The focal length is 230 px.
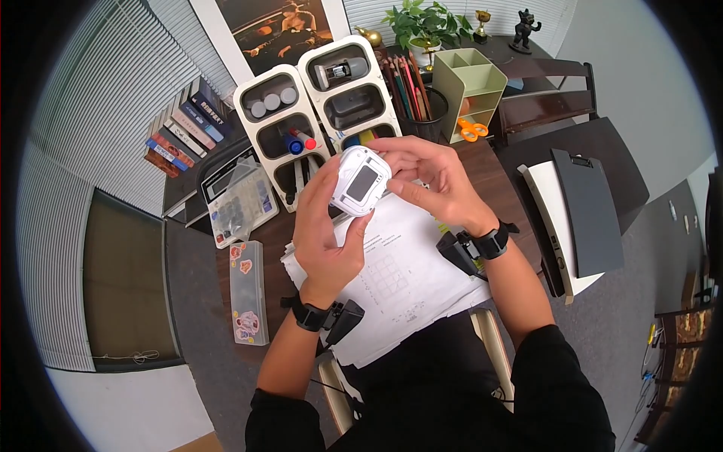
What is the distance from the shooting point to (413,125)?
349mm

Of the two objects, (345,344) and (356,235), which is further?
(345,344)

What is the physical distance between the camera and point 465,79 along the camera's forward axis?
283mm

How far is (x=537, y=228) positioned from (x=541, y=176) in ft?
0.42

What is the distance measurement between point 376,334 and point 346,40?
1.374 ft

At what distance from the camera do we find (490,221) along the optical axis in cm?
25.3

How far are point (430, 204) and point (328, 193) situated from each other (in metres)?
0.10

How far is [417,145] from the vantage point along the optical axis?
22.1 centimetres

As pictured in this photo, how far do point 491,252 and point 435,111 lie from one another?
287 mm

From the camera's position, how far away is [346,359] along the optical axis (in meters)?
0.32

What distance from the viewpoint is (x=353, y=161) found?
0.722 ft

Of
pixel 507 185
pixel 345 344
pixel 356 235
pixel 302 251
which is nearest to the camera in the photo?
pixel 302 251

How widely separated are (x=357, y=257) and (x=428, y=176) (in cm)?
13.0

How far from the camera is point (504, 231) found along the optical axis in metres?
0.26

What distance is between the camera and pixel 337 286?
10.35 inches

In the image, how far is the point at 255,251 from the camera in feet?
1.22

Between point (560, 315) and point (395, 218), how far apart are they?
48.93 inches

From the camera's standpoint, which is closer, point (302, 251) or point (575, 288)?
point (302, 251)

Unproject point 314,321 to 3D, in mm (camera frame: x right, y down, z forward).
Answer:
(-72, 120, 272)

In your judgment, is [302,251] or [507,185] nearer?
[302,251]

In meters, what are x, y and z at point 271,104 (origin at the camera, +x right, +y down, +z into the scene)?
(-0.144, -0.176, 0.280)

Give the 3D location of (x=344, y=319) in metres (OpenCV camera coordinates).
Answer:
(-0.036, 0.126, 0.296)

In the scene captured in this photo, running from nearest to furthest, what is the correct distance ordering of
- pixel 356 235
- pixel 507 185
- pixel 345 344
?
pixel 356 235
pixel 345 344
pixel 507 185
